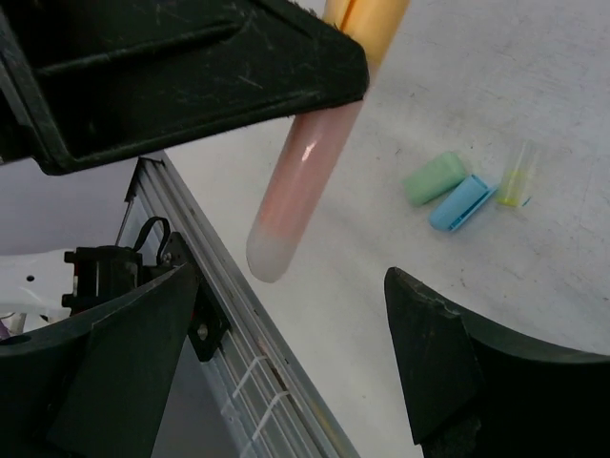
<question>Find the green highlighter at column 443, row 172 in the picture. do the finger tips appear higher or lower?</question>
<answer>lower</answer>
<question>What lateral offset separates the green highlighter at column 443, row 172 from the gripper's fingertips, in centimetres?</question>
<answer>9.7 to the right</answer>
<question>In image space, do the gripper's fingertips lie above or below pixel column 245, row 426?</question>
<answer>above</answer>
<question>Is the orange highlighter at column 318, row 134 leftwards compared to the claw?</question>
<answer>no</answer>
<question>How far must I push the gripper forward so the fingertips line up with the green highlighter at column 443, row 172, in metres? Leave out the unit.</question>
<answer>0.106</answer>
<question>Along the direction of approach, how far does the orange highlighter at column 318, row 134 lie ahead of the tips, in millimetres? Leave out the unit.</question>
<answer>10</answer>
